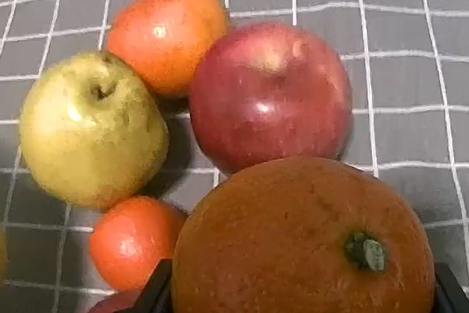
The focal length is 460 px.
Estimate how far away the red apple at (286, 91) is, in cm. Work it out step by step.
Real size ≈ 6.6 cm
Opposite edges: (189, 106), (348, 82)
Apparent size = √((348 - 189)² + (106 - 82)²) = 161 px
Distance from the camera = focal length × real size / apparent size = 460 × 6.6 / 161 = 18.9 cm
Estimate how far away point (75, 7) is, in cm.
27.1
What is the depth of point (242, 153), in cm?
17.6
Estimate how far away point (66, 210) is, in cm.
22.2
